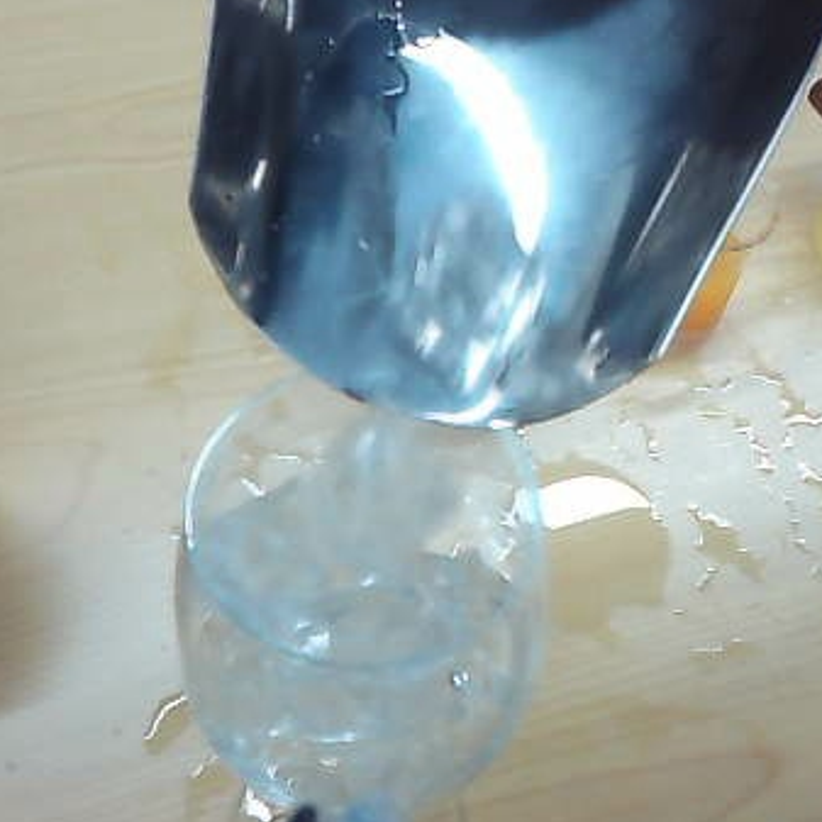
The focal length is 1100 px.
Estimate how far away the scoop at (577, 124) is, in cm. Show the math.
Physical size ≈ 10.9 cm
Edges: (201, 124), (781, 124)
Size in the image = 781 − 201 = 580 px
Depth = focal length × physical size ÷ size in the image = 1100 × 10.9 ÷ 580 = 20.7 cm
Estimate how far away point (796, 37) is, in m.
0.212
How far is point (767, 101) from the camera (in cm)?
21.1
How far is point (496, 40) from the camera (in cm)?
21.6
